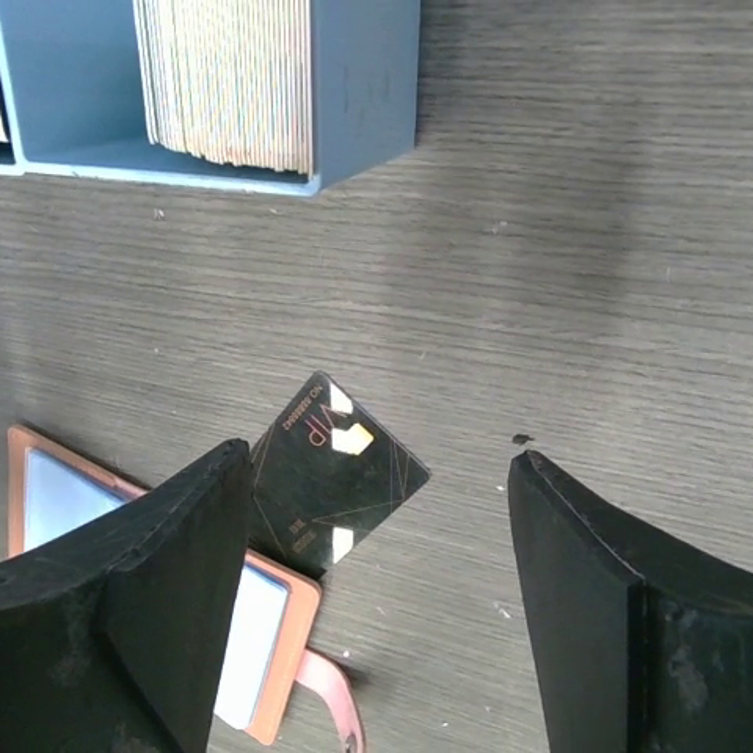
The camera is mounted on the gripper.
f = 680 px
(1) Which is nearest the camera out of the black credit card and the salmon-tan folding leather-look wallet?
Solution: The black credit card.
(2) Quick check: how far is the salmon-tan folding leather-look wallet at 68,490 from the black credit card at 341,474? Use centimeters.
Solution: 13.3cm.
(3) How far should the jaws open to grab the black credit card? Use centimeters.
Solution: 5.4cm.
